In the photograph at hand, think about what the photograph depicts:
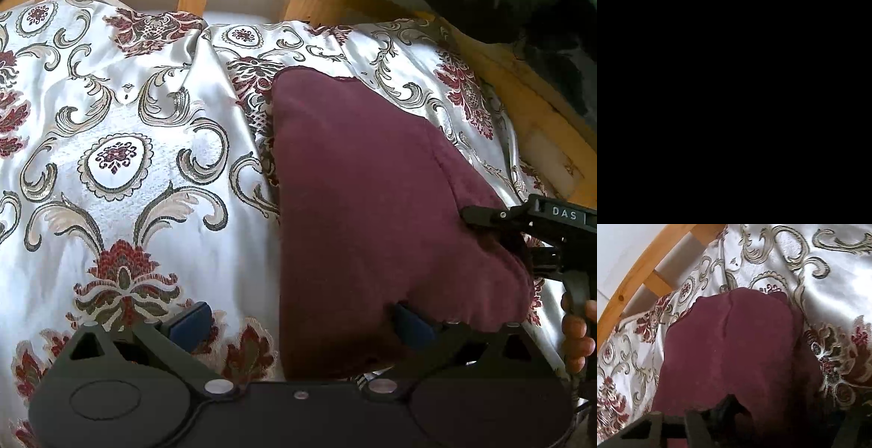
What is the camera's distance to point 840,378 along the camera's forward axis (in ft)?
0.46

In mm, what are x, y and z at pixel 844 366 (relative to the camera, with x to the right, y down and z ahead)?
(80, 22, 141)

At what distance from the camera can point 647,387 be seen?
428mm

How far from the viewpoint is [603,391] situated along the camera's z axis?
1.656 feet

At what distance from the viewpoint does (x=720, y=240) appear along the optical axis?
1.293 feet

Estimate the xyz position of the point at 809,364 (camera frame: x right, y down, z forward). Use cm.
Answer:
(6.0, 2.3, 16.3)

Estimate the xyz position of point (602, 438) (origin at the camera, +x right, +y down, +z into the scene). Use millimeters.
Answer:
(-345, 240, 417)

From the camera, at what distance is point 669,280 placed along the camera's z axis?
55.4cm

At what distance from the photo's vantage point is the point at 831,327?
15.8 centimetres

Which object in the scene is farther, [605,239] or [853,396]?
[605,239]

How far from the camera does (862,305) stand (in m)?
0.13

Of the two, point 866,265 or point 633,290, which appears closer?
point 866,265

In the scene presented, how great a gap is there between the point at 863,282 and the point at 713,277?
25.4 centimetres

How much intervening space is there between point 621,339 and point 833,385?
0.59m

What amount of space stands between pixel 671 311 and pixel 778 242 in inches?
12.59

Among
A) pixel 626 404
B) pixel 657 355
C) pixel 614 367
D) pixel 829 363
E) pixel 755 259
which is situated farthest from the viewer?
pixel 614 367

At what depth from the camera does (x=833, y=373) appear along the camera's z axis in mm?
148

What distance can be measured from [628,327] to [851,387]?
599 millimetres

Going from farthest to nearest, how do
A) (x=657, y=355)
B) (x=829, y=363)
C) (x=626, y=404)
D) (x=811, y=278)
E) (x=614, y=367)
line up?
(x=614, y=367)
(x=626, y=404)
(x=657, y=355)
(x=811, y=278)
(x=829, y=363)

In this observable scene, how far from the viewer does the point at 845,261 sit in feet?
0.53

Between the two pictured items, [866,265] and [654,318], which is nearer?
[866,265]

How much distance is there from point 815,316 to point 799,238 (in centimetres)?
10.0

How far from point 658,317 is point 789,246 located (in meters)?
0.41
